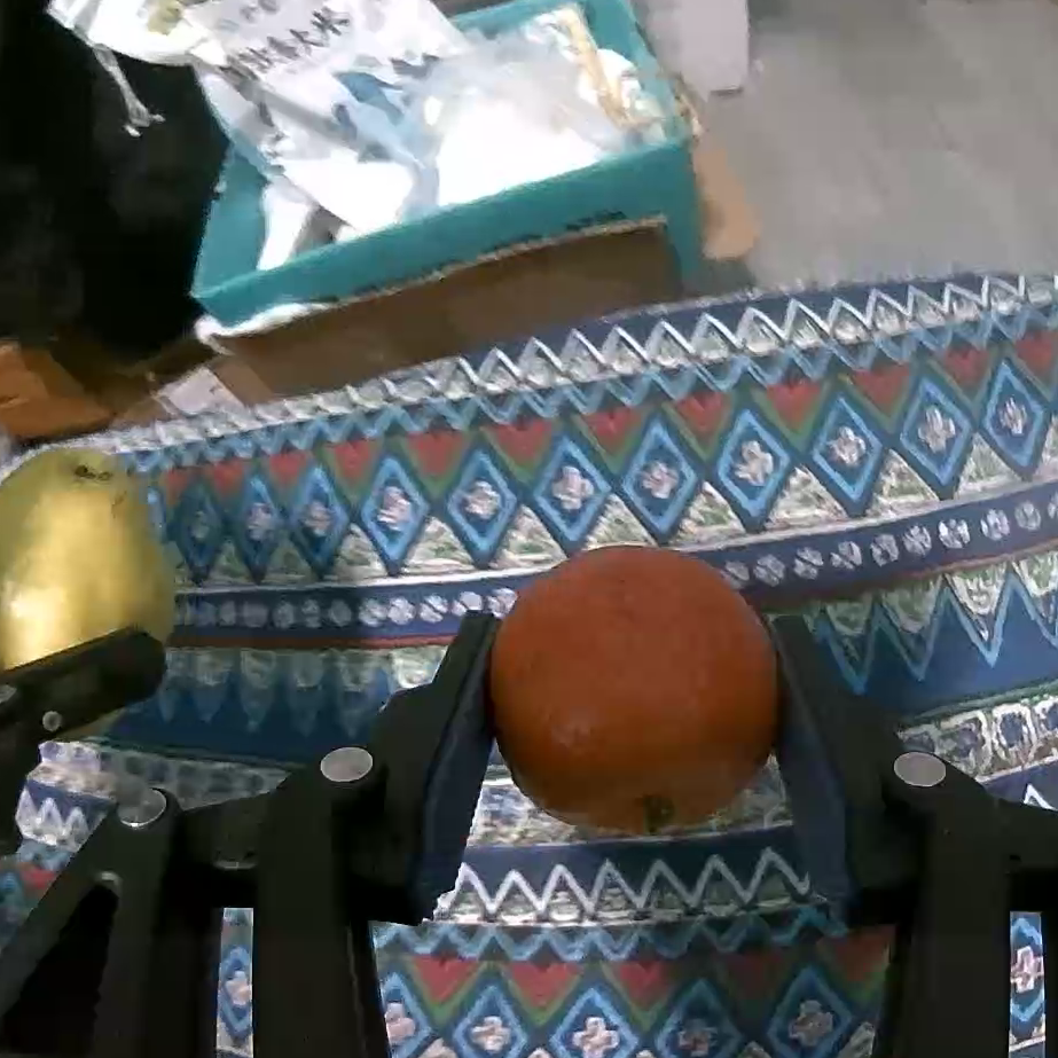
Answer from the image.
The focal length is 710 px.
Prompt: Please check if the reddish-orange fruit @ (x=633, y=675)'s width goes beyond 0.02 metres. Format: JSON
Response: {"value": true}

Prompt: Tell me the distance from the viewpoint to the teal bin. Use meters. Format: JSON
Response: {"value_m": 0.418}

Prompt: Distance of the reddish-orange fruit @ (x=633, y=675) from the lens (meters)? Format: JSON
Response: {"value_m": 0.091}

